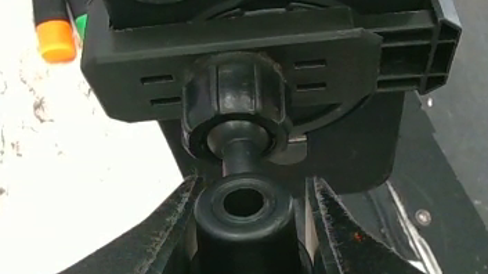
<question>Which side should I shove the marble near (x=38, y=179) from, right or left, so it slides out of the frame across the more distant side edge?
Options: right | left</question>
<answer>left</answer>
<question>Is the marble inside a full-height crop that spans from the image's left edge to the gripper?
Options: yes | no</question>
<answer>yes</answer>
